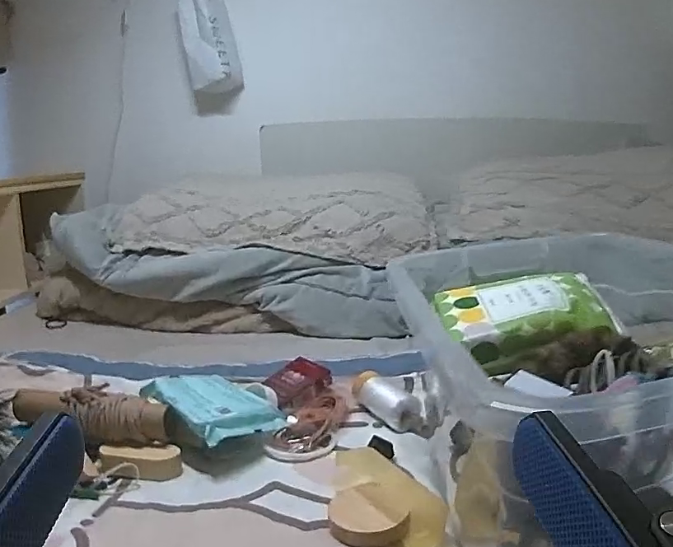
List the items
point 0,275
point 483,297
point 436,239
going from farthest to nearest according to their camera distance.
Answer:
point 0,275
point 436,239
point 483,297

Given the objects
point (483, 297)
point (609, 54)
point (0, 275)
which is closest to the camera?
point (483, 297)

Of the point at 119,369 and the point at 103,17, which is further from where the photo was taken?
the point at 103,17

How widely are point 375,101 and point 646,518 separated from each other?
4.419 ft

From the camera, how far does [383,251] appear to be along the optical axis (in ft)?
3.068

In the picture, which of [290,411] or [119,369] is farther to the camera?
[119,369]

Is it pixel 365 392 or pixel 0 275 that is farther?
pixel 0 275

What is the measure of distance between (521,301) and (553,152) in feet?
3.392

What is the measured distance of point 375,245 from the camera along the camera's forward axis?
93.7cm

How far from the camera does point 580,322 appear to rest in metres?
0.398

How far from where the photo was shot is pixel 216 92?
52.20 inches

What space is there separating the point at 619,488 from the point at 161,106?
4.807ft

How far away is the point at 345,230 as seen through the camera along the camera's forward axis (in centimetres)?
95.1

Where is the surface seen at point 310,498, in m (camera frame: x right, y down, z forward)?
(-0.021, 0.199, 0.418)

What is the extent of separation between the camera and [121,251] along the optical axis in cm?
96.5

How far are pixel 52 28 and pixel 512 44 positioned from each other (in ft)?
4.578

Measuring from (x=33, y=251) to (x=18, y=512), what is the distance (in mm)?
1565

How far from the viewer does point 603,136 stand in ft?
4.216

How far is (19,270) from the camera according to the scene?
1.090m

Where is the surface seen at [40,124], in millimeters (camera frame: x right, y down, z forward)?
(-923, -470, 1357)

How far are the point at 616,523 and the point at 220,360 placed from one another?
758 millimetres

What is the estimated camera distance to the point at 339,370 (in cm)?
69.1

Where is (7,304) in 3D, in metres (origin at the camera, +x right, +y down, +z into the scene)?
(-0.779, 0.076, 1.026)
